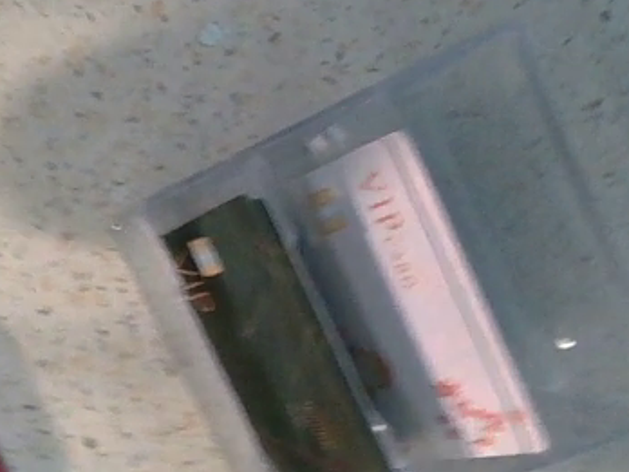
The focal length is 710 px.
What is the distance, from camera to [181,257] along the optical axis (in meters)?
0.205

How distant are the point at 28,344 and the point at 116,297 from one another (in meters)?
0.033

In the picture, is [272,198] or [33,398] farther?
[33,398]

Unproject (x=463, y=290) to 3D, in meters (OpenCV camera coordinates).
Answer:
(0.036, 0.013, 0.173)

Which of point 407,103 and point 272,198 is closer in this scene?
point 272,198

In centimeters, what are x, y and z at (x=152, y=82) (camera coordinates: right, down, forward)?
(-5.1, -4.9, 22.3)

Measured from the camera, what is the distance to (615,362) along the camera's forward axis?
0.771 feet

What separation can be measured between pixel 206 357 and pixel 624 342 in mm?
136

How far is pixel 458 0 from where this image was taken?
22.7 cm

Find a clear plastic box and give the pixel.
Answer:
(577, 272)

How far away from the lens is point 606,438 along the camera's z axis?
9.31 inches

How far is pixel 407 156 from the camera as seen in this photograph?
0.170m

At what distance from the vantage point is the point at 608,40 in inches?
9.06

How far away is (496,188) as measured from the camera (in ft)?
0.755

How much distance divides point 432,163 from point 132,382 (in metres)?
0.120

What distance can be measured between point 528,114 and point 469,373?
0.094m

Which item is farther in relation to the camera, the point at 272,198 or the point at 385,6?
the point at 385,6

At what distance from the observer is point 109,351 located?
0.226 meters
